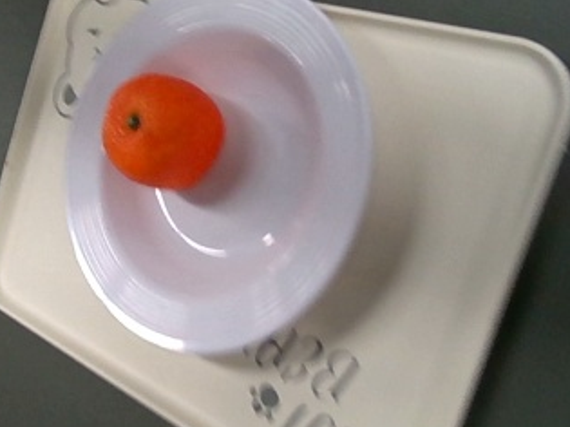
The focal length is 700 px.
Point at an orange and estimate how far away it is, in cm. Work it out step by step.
Pixel: (161, 125)
Endpoints: (105, 117), (221, 146)
Size in the image = sqrt((221 - 105)^2 + (146 - 117)^2) = 120 px
Real size: about 7.0 cm
Depth = focal length * real size / size in the image = 700 * 7.0 / 120 = 40.8 cm
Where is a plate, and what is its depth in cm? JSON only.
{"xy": [209, 266], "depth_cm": 44.2}
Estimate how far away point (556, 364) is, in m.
0.327
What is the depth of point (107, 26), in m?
0.515
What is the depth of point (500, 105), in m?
0.350
